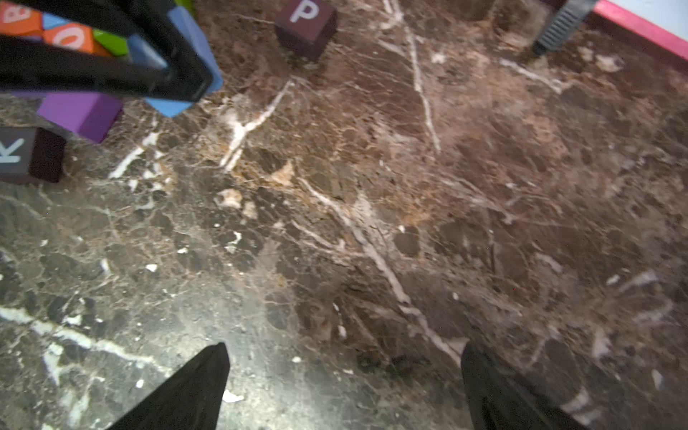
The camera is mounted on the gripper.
| alignment offset from the gripper axis to the purple block @ (80, 111) | 0.159 meters left / 0.078 meters up |
| the purple block @ (80, 111) forward distance from tips along the approach axis | 0.094 meters |
